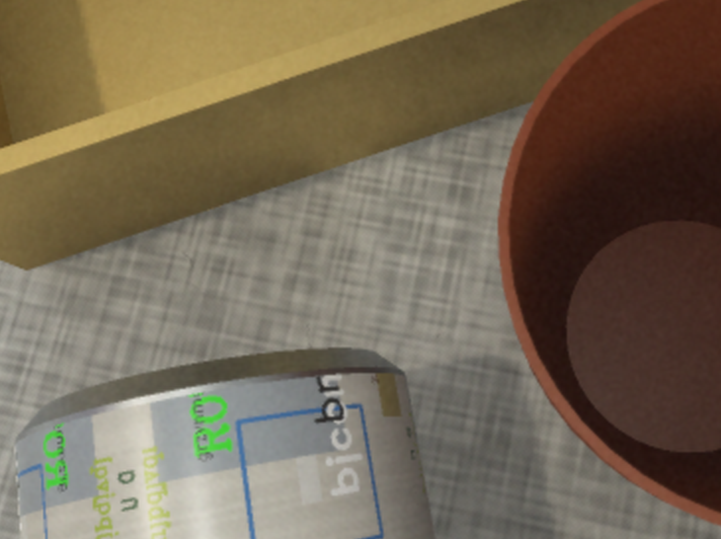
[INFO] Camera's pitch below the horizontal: 75°
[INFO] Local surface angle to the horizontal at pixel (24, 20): 0°
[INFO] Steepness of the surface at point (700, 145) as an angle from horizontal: 82°
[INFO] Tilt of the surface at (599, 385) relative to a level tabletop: 0°
